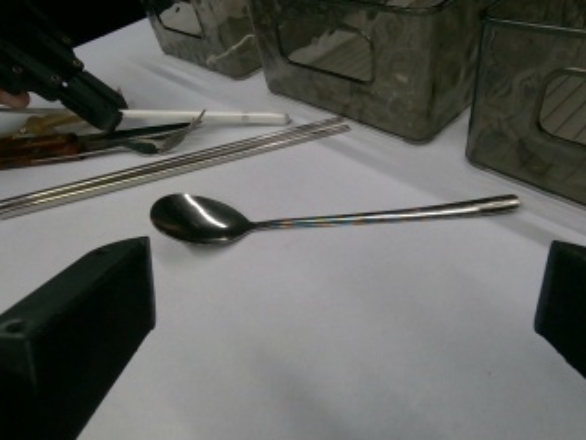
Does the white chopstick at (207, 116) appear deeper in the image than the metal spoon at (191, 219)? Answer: Yes
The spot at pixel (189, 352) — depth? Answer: Approx. 16.8 centimetres
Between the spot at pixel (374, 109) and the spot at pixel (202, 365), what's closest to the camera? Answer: The spot at pixel (202, 365)
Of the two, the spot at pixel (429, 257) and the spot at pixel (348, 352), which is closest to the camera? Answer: The spot at pixel (348, 352)
